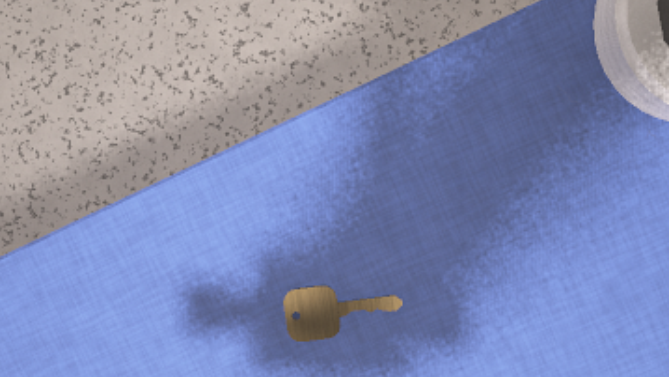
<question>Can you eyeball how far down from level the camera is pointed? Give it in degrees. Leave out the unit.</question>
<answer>89</answer>
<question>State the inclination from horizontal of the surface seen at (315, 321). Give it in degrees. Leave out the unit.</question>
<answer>0</answer>
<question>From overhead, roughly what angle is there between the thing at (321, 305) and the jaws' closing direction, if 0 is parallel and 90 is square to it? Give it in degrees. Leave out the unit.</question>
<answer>11</answer>
